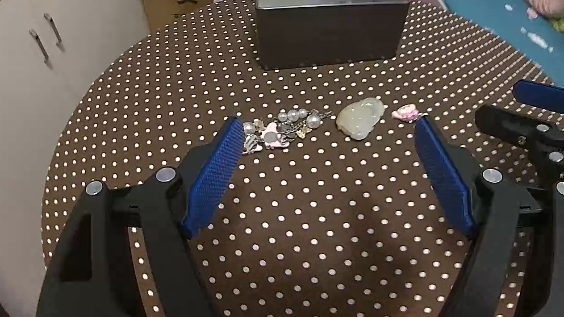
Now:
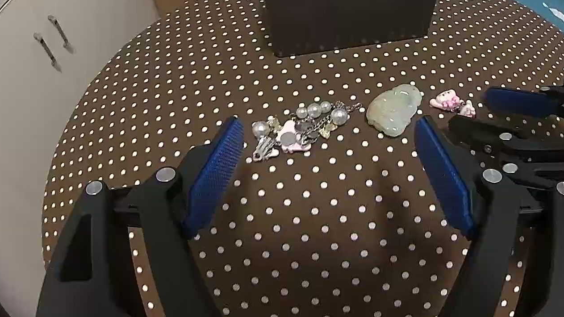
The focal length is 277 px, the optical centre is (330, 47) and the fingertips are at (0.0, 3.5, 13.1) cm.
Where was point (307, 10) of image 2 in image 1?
[292, 32]
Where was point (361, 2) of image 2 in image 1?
[338, 27]
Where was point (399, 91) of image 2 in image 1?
[366, 103]
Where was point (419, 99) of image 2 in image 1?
[382, 111]
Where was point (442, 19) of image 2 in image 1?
[410, 43]
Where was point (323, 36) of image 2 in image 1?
[305, 54]
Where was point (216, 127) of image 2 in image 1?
[210, 126]
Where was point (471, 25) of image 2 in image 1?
[437, 49]
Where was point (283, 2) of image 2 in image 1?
[272, 25]
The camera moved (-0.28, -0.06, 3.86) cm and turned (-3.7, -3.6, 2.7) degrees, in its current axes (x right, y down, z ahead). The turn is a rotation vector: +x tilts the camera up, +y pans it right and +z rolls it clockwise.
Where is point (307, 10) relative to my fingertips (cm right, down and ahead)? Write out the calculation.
Same point in image 1: (292, 32)
Lens distortion: small
Corrected for the turn = (292, 32) rotated by (3.7, 3.6, -2.7) degrees = (308, 16)
Shift in y = 16 − 10 = 6 px, too small to triangulate
Depth ≈ 20.2 cm
Right of the camera = (x − centre x) × depth / focal length = (307 − 330) × 20.2 / 277 = -1.7 cm
Down from the camera = (y − centre y) × depth / focal length = (10 − 47) × 20.2 / 277 = -2.7 cm
Offset = (right, down, depth) − fingertips = (-1.7, -2.7, 20.2) − (0.0, 3.5, 13.1) = (-1.7, -6.2, 7.1) cm
Between the fingers? no
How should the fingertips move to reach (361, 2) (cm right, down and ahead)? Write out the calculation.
Same point in image 1: (338, 27)
Lens distortion: small
Corrected for the turn = (338, 27) rotated by (3.7, 3.6, -2.7) degrees = (354, 8)
Shift in x = 354 − 361 = -7 px, too small to triangulate
Depth ≈ 20.7 cm
Right of the camera ≈ 2.4 cm
Down from the camera ≈ -3.5 cm
Offset = (right, down, depth) − fingertips = (2.4, -3.5, 20.7) − (0.0, 3.5, 13.1) = (2.4, -7.0, 7.6) cm
Between the fingers? no
